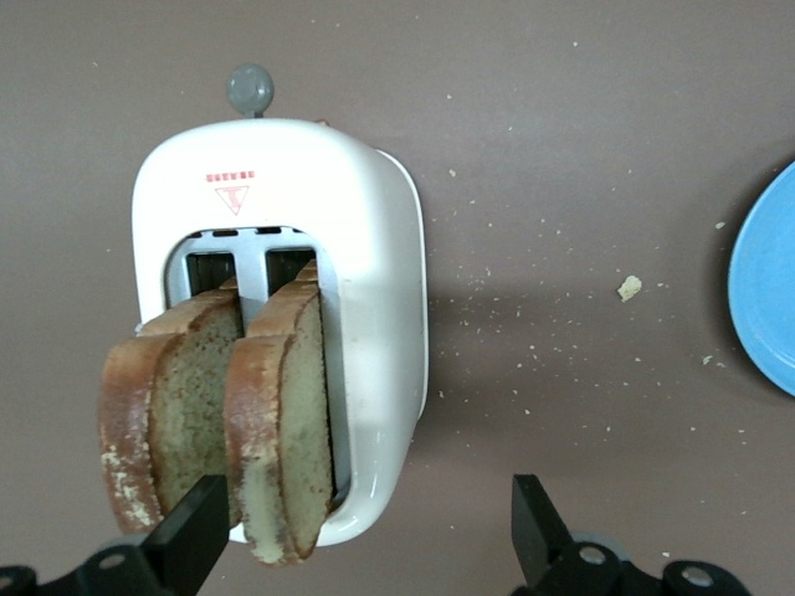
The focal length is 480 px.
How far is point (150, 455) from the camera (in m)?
0.17
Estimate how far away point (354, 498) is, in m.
0.24
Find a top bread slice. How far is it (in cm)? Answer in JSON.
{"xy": [277, 404], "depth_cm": 16.6}
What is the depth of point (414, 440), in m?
0.41
